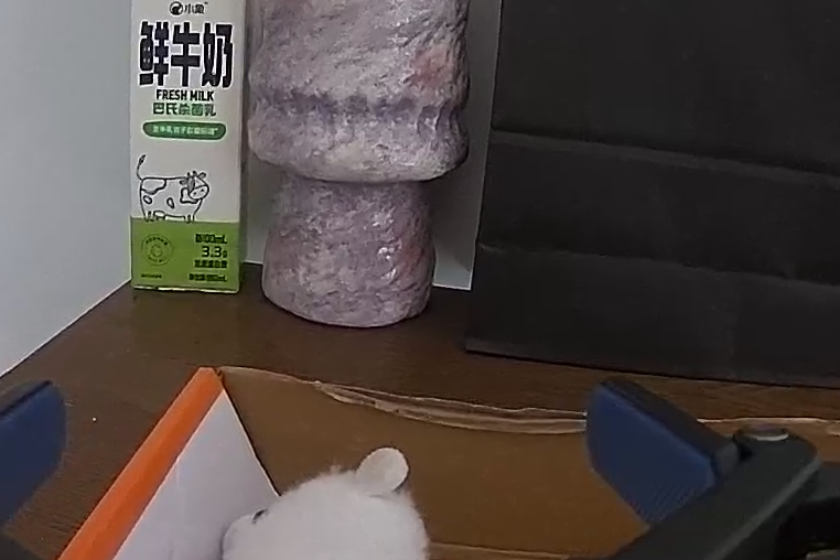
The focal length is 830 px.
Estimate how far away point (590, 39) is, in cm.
41.8
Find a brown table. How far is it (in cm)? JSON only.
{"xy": [158, 332], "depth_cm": 47.0}
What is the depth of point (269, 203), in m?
0.537
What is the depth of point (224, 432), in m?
0.264
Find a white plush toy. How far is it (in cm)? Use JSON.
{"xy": [334, 535], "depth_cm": 20.1}
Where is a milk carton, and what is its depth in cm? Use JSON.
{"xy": [187, 117], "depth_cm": 49.9}
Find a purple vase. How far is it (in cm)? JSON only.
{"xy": [357, 117], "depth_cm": 44.6}
